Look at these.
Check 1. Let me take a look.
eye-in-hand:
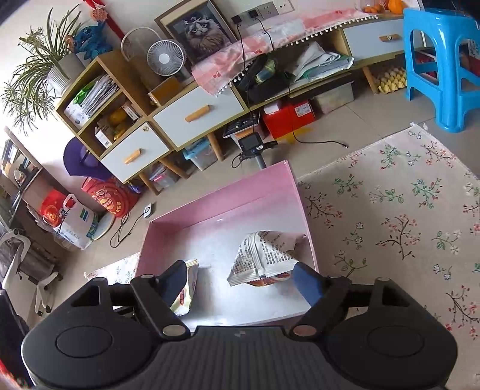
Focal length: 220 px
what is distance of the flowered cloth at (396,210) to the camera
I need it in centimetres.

about 20.9 centimetres

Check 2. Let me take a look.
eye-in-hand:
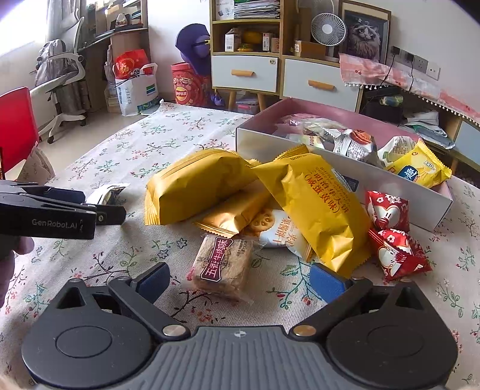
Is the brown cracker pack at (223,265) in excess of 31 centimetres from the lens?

no

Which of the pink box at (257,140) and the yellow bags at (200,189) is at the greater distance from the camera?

the pink box

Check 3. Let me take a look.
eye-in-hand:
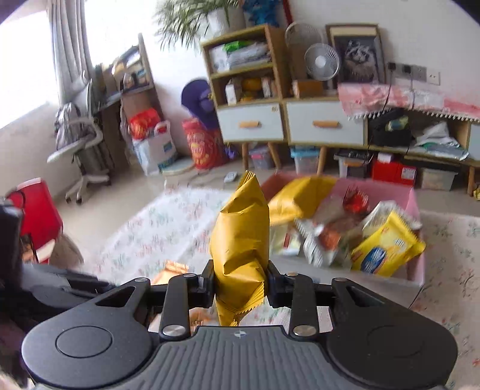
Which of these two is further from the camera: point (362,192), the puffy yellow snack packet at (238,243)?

point (362,192)

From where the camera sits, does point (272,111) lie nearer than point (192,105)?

yes

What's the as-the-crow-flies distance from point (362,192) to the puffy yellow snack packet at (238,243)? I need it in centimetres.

about 28.9 centimetres

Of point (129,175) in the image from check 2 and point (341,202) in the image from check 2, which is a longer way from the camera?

point (129,175) in the image from check 2

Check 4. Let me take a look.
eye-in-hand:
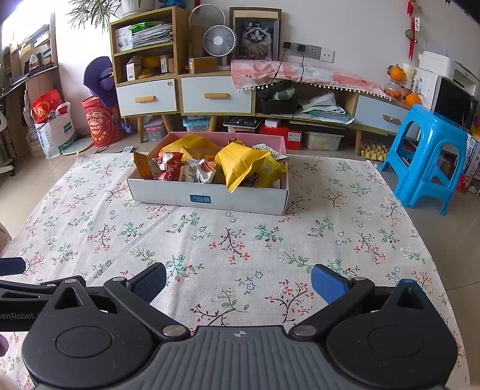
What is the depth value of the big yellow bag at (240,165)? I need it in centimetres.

about 29.1 centimetres

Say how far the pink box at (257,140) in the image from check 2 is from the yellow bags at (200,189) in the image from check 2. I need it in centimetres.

about 8.6 centimetres

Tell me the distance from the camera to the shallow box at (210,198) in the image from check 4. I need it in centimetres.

about 32.0 centimetres

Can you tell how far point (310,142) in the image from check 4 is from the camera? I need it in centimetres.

about 115.7 centimetres

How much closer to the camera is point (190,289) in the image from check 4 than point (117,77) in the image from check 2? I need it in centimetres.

97.5 centimetres

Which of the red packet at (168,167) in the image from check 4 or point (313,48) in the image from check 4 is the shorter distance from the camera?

the red packet at (168,167) in the image from check 4

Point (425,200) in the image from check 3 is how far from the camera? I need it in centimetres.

about 74.8 centimetres

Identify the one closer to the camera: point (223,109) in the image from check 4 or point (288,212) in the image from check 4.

point (288,212) in the image from check 4

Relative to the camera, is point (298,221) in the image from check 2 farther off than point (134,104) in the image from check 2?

no

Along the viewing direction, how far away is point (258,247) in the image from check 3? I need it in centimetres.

about 11.8 centimetres

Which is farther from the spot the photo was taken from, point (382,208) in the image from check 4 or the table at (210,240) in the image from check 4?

point (382,208) in the image from check 4

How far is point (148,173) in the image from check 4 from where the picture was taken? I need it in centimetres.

about 32.9 centimetres

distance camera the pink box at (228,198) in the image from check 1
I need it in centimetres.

about 32.5 centimetres

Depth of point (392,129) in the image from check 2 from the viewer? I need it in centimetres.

about 29.1 centimetres

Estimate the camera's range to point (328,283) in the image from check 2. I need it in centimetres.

about 10.3 centimetres

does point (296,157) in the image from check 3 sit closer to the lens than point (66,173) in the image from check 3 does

yes

